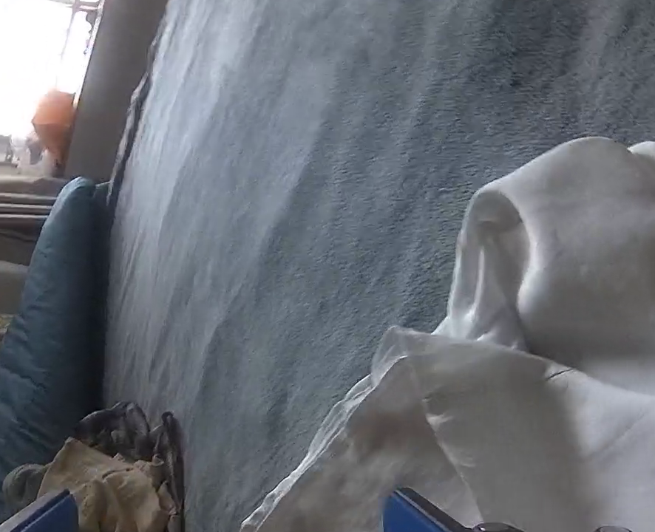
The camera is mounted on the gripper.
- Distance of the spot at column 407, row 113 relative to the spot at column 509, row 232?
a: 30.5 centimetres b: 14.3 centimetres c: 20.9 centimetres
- b: 14.3 centimetres
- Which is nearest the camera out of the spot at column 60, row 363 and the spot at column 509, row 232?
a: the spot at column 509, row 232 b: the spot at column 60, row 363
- a: the spot at column 509, row 232
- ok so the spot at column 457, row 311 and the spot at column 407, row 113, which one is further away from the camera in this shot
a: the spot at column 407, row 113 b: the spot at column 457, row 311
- a: the spot at column 407, row 113
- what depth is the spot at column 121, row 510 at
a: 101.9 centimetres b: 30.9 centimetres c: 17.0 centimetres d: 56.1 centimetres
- d: 56.1 centimetres
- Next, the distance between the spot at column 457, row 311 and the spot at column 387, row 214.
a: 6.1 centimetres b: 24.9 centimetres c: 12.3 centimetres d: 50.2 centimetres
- c: 12.3 centimetres
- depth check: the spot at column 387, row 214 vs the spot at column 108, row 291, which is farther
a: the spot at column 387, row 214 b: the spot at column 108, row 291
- b: the spot at column 108, row 291
